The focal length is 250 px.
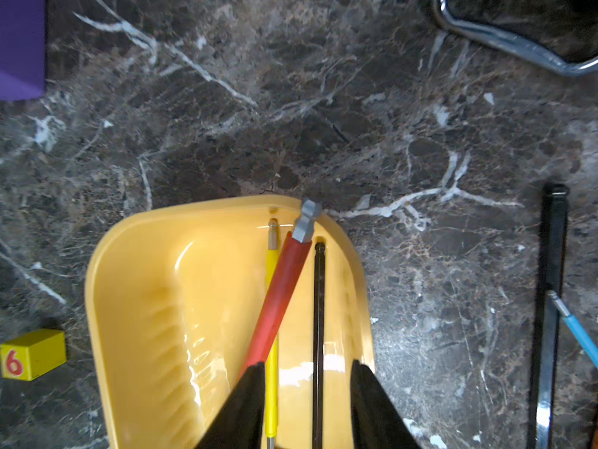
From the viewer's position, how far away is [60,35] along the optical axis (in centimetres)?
22.9

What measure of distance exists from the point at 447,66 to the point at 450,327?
0.566 ft

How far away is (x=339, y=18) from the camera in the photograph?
0.605 ft

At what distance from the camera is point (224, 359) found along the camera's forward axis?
0.215 metres

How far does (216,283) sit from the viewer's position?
21.2cm

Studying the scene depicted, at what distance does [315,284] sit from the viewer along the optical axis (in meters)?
0.193

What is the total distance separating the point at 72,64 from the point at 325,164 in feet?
0.793

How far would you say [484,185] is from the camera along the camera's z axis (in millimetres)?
173

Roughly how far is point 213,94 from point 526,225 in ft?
0.820

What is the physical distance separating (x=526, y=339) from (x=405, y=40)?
8.45 inches

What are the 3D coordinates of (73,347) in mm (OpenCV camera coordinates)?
(-227, 116, 256)

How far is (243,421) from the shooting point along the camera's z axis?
0.216 feet

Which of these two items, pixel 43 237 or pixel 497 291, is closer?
pixel 497 291

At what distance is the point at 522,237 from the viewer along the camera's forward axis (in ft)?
0.561

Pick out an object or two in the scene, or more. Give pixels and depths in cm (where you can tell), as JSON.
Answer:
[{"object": "storage box", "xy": [134, 311], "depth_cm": 18.0}, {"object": "thick black hex key", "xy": [553, 240], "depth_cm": 16.3}, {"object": "thin black hex key", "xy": [319, 304], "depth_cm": 19.2}, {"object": "desktop", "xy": [336, 116], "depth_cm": 18.9}, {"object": "yellow hex key", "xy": [271, 272]}, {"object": "red hex key", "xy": [278, 296], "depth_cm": 13.9}]

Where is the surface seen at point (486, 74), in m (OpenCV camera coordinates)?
(0.126, -0.094, 0.168)

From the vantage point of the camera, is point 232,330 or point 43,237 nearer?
point 232,330
